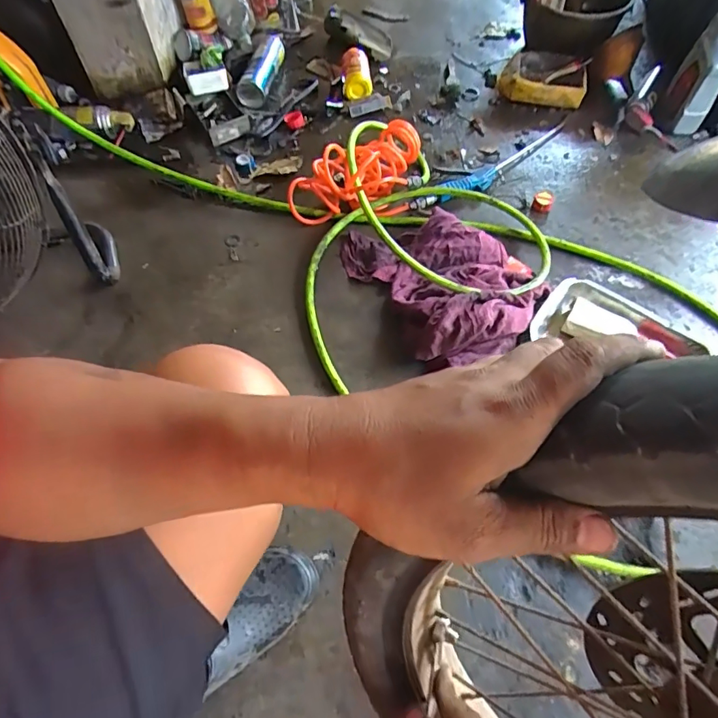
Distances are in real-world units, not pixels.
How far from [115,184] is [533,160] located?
0.908m

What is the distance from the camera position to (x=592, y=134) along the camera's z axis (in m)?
1.132

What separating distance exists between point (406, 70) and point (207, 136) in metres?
0.557

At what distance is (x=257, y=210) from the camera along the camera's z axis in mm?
998

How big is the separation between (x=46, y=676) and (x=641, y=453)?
340 mm

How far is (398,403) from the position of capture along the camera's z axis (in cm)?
20.7

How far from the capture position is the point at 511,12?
1466 millimetres

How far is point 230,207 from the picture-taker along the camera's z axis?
3.289 feet

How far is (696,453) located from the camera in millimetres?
163

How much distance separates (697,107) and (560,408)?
125.1 centimetres

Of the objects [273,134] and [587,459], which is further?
[273,134]

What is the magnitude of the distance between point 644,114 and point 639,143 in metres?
0.077

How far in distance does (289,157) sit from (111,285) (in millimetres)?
467

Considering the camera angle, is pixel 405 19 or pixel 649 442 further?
pixel 405 19

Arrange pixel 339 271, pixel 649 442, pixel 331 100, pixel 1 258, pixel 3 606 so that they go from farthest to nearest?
pixel 331 100 > pixel 339 271 > pixel 1 258 > pixel 3 606 > pixel 649 442

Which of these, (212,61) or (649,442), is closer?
(649,442)

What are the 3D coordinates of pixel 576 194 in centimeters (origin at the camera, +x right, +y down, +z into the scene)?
(45.3, -34.3, 101.6)

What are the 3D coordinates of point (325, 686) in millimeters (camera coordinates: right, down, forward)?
(-39, 380, 577)

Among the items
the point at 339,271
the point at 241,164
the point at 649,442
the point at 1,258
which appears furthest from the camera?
the point at 241,164

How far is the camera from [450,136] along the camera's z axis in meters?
1.128

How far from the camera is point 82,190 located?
1.087 meters

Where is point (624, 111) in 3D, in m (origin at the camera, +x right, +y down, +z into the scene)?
(0.611, -0.571, 1.116)

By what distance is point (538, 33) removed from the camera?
1.254m
